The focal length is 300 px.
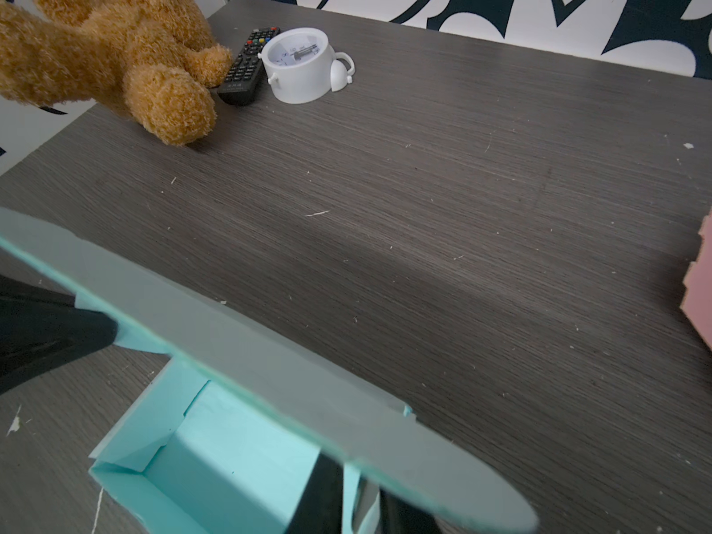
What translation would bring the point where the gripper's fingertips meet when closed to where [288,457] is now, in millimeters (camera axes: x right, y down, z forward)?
(-46, 68, 105)

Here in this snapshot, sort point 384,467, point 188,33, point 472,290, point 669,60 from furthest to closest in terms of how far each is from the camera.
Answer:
point 188,33
point 669,60
point 472,290
point 384,467

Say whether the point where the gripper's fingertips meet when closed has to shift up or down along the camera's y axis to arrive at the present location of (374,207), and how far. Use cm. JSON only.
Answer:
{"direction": "up", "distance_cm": 10.6}

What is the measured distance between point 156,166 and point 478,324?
1.309ft

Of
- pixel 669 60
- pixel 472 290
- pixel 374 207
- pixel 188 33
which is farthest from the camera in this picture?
pixel 188 33

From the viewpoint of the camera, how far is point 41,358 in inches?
5.23

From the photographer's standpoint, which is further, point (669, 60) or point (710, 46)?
point (669, 60)

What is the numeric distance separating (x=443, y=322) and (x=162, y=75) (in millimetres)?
349

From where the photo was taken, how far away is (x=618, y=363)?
0.200 meters

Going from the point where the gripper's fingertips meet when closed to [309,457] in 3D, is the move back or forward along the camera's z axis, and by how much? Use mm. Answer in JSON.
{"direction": "forward", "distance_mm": 103}

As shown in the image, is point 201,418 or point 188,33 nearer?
point 201,418

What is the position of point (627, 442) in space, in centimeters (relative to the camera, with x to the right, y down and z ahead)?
(16.8, 10.1, 17.9)

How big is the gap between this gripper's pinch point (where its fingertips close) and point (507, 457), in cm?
14.4

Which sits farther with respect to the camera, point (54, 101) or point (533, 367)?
point (54, 101)

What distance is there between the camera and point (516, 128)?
0.318 meters

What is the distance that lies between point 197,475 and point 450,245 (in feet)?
0.813

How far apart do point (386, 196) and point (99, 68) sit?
331mm

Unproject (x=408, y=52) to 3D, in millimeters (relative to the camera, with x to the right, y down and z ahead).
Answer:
(73, -278, 414)

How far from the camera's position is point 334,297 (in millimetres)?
253

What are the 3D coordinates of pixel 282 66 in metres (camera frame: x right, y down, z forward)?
(-0.087, -0.224, 0.361)

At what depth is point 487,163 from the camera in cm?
30.0

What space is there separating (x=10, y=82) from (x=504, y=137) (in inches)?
18.03

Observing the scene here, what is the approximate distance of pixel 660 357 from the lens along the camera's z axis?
7.78 inches

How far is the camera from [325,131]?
1.170 feet

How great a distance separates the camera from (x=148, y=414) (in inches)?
7.77

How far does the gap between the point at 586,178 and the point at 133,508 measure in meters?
0.416

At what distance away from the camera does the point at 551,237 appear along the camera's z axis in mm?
251
